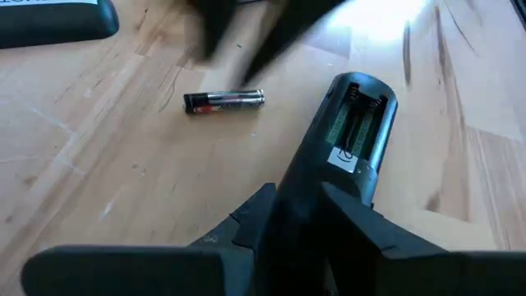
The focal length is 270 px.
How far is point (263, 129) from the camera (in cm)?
14.5
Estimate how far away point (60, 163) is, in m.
0.116
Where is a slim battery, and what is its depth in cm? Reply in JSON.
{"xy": [205, 102], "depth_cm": 14.1}
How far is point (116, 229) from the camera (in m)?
0.107
